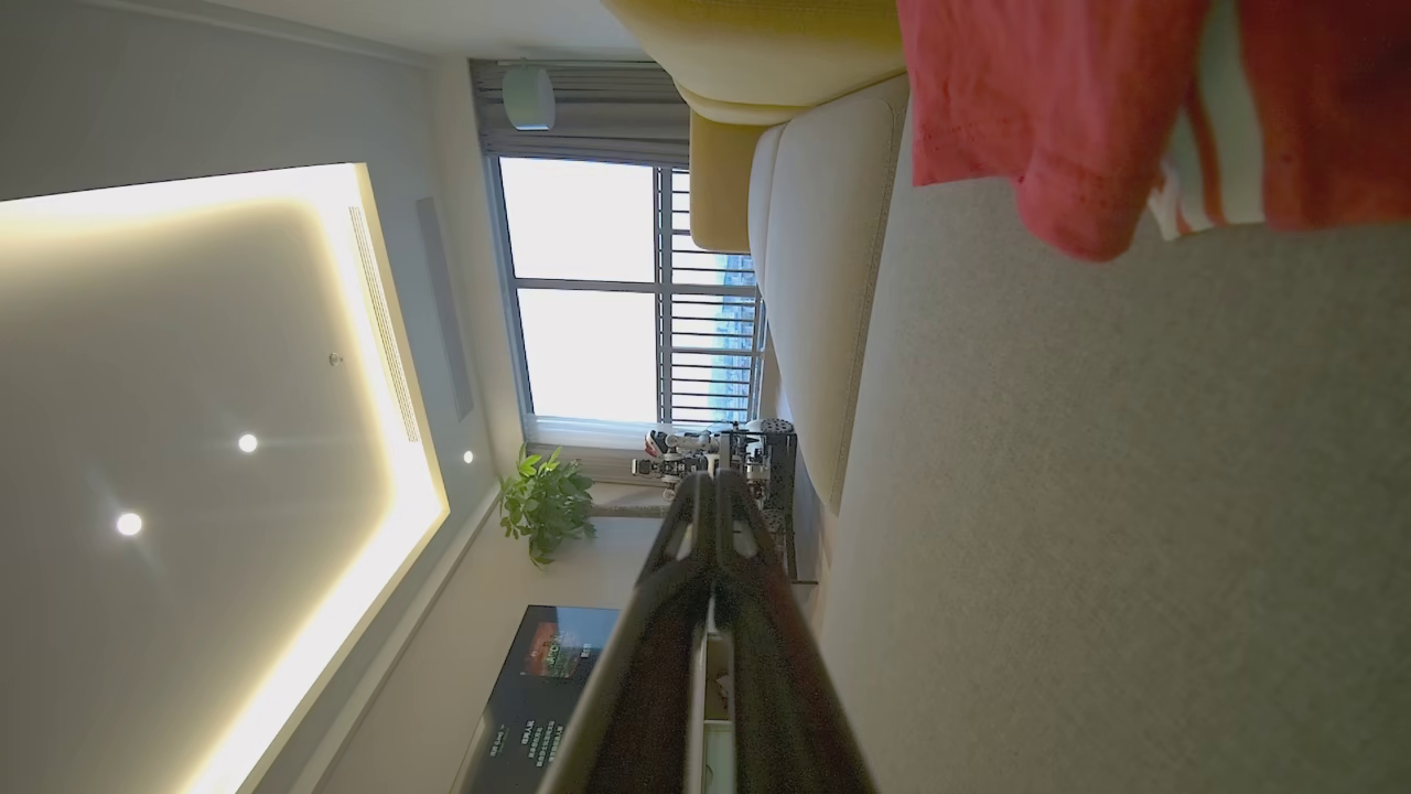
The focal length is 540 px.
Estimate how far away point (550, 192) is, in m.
3.79
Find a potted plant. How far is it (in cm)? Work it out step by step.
Location: (547, 502)
Opposite edges: (511, 537), (581, 469)
Size in the image = √((581 − 511)² + (537 − 469)²) = 98 px
Physical size ≈ 72.5 cm
Distance = focal length × physical size / size in the image = 540 × 72.5 / 98 = 399.5 cm
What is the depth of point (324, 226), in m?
2.63
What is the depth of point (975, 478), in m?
0.24
